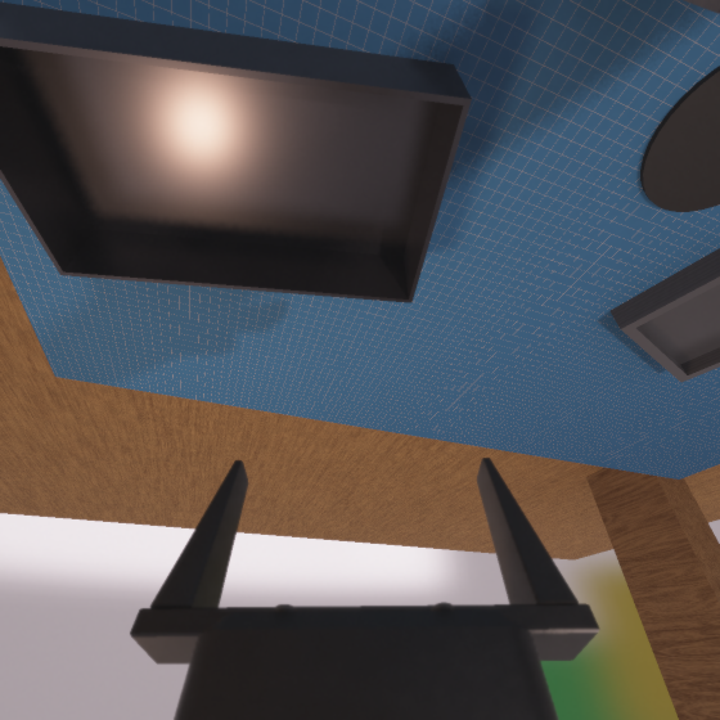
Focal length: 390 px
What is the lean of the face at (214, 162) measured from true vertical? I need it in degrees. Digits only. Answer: 90
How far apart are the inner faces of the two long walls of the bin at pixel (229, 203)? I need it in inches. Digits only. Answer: 4.8
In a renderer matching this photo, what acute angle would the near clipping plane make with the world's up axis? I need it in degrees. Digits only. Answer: 39
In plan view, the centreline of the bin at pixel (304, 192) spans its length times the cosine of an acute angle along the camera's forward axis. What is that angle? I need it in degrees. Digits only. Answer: 83
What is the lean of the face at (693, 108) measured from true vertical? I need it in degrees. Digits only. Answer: 90
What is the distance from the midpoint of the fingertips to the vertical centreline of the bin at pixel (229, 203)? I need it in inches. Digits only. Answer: 3.0
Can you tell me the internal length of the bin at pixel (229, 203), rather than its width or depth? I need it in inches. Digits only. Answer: 9.1
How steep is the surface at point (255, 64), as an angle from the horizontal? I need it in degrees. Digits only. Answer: 89
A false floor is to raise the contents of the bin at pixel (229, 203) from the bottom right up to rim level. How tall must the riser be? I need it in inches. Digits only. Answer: 1.9
